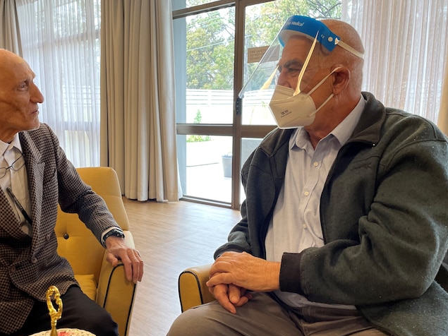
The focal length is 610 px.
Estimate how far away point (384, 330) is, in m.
1.19
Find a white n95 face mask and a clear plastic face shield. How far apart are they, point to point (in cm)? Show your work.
White n95 face mask: pixel (295, 106), depth: about 138.8 cm
Clear plastic face shield: pixel (297, 69), depth: about 138.4 cm
Gap across the image: about 8.3 cm
Depth gap = 138.8 - 138.4 = 0.4 cm
Straight-line distance = sqrt(gap across the image^2 + depth gap^2) = sqrt(8.3^2 + 0.4^2) = 8.3 cm
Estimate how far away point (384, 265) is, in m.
1.18
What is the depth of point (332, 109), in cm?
137.6
